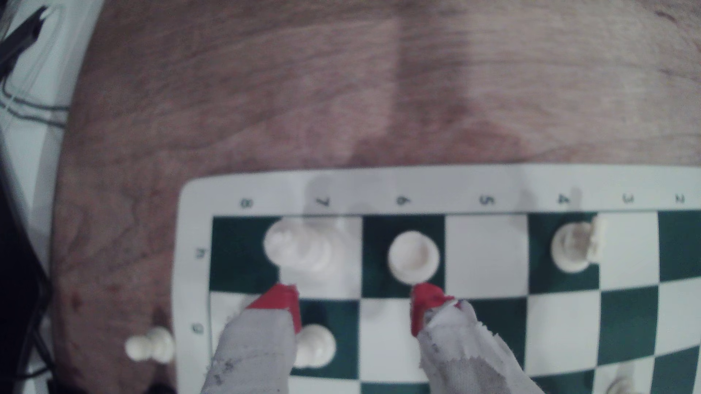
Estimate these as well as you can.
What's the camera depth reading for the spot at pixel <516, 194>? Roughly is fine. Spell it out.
one hundred ninety-nine millimetres
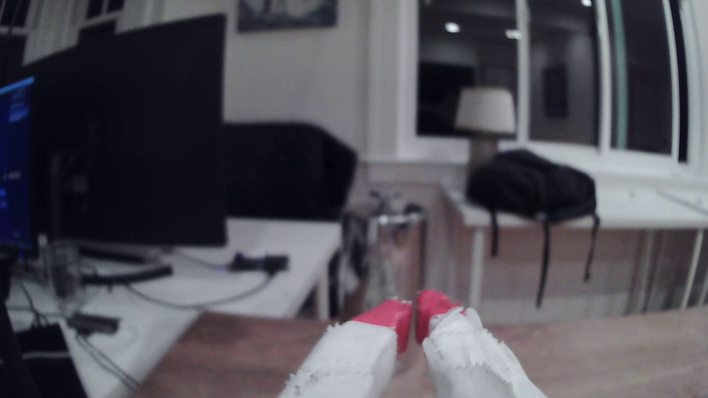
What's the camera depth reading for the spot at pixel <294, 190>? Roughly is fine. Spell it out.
one thousand two hundred ninety-two millimetres
